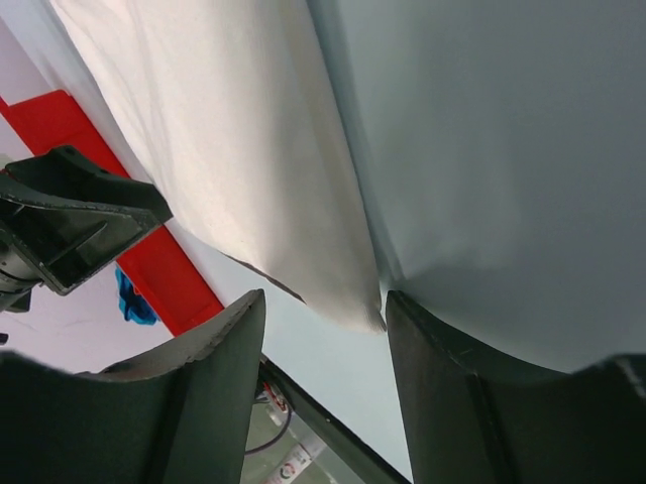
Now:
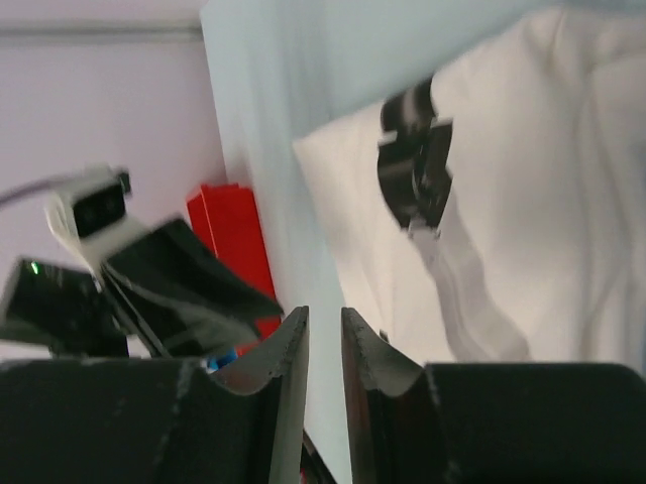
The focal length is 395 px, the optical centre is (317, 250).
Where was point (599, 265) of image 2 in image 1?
out of view
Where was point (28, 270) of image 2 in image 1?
out of view
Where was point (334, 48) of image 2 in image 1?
out of view
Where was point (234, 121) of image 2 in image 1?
[24, 29]
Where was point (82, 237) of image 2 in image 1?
out of view
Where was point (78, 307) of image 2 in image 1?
out of view
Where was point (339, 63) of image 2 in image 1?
out of view
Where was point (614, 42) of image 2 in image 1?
out of view
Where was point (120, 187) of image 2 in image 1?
out of view
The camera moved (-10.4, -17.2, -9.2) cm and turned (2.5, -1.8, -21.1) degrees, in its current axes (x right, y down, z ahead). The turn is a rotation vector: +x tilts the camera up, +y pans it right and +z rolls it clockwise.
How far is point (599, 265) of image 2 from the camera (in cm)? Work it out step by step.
Same point in image 1: out of view, so can't triangulate
Estimated depth ≈ 16.3 cm
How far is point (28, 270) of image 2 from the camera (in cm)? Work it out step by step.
Same point in image 1: out of view, so can't triangulate
Estimated depth ≈ 30.6 cm
